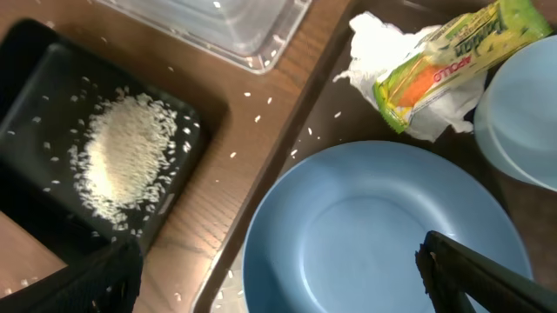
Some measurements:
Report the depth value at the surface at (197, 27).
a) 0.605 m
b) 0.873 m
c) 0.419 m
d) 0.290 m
d
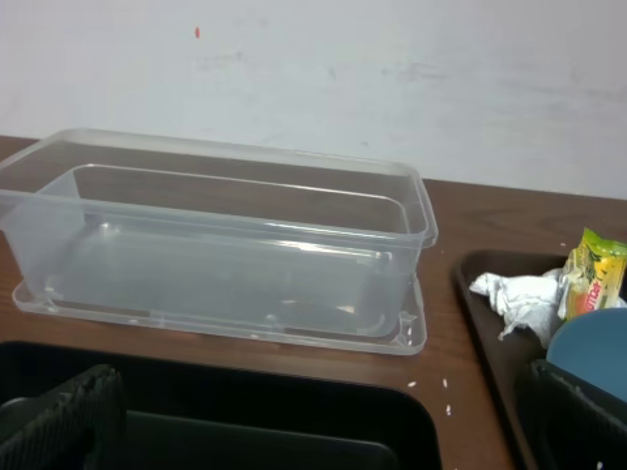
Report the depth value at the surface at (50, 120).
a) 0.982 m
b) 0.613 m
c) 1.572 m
b
